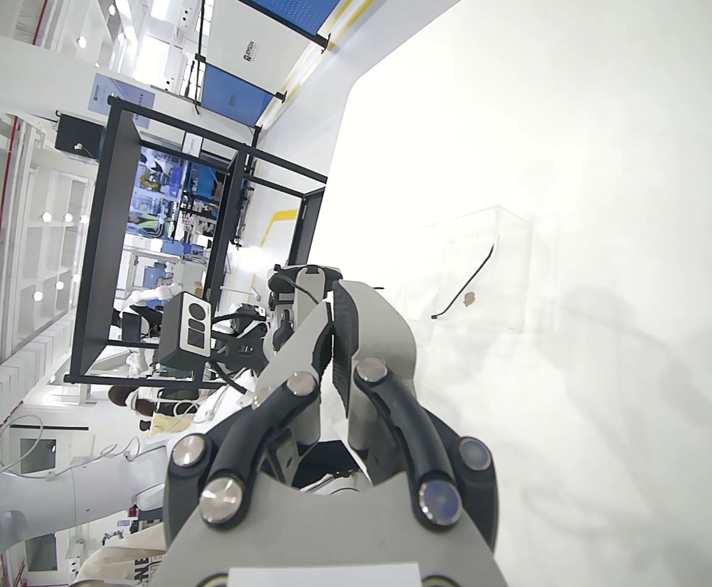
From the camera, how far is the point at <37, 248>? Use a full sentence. By my estimate, the point at <37, 248> is 341 cm from the camera.
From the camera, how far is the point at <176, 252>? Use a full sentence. By my estimate, the point at <176, 252> is 363 cm from the camera.
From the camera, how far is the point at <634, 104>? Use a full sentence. By my estimate, the point at <634, 104> is 19 cm from the camera.
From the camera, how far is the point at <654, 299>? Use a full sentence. By my estimate, the point at <654, 299> is 17 cm from the camera.
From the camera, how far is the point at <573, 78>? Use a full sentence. By my estimate, the point at <573, 78> is 23 cm from the camera.
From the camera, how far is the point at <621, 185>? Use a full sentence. By my estimate, the point at <621, 185> is 19 cm from the camera.
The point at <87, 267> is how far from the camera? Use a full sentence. The z-distance from the camera to the point at <87, 267> is 69 cm.
